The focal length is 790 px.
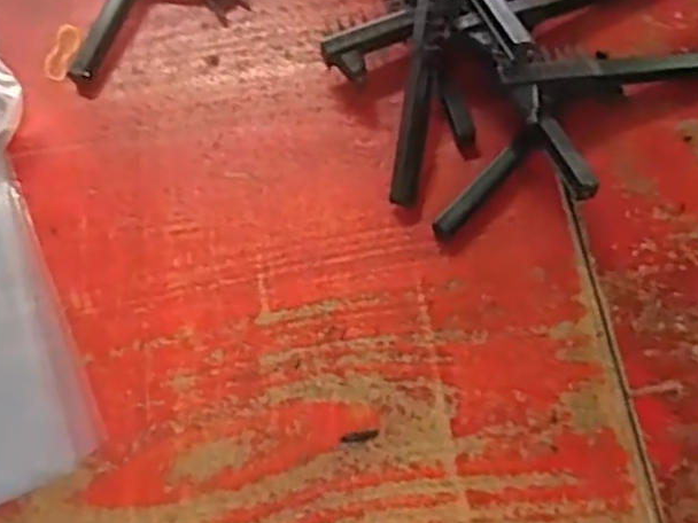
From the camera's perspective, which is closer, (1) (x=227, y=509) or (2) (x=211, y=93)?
(1) (x=227, y=509)

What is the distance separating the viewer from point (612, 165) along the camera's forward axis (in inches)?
21.81

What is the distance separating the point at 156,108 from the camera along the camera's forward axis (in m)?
0.608

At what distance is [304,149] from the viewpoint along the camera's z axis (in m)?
0.586

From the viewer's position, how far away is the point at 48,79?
2.033 feet

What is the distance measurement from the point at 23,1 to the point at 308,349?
0.379 metres

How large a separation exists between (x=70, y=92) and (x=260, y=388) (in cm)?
28.2

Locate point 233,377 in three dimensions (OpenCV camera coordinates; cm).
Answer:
(-7.6, 7.6, 53.0)

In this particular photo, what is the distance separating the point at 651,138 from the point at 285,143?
0.270 metres

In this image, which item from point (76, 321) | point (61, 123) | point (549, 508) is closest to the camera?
point (549, 508)

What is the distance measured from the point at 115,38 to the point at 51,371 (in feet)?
0.871

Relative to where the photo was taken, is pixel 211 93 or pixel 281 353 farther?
pixel 211 93

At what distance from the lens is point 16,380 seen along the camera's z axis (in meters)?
0.539

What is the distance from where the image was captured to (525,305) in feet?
1.739

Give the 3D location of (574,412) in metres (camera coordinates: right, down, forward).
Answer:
(0.145, 0.097, 0.506)

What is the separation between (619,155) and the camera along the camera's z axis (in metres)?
0.556

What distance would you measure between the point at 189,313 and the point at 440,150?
0.697ft

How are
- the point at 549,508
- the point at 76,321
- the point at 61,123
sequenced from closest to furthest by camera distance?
the point at 549,508
the point at 76,321
the point at 61,123

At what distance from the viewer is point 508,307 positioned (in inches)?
20.90

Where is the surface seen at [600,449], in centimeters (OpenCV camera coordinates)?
(15.9, 11.8, 49.6)

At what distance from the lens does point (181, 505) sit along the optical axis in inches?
19.88

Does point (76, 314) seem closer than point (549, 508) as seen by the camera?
No
